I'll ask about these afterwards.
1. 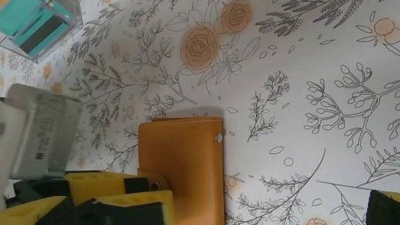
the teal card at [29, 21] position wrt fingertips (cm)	left: 21.9, up: 0.2 and forward: 27.8
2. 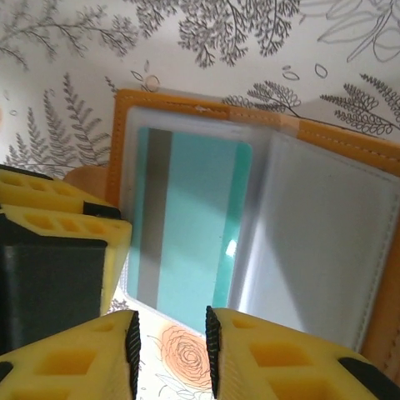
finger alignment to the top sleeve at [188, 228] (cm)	right: 0.8 and up: 0.2
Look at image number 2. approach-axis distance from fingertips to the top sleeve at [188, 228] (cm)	5.1
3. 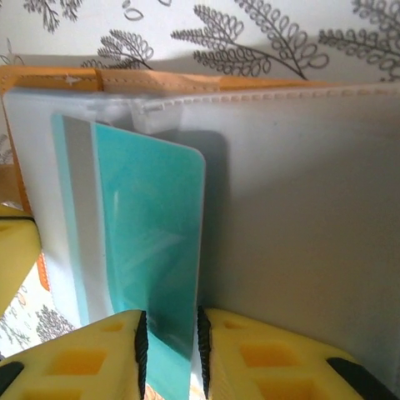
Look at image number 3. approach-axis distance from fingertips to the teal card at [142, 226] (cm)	0.6
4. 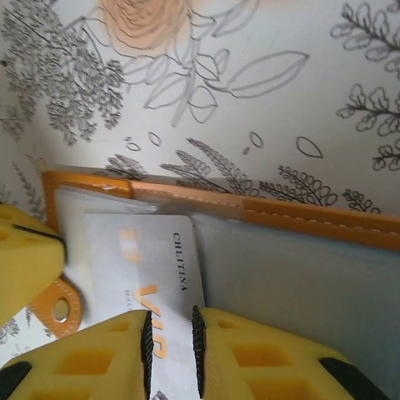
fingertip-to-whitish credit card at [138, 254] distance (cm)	2.7
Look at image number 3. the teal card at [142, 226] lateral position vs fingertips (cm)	left: 0.8
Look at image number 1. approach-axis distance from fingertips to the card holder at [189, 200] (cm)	10.1
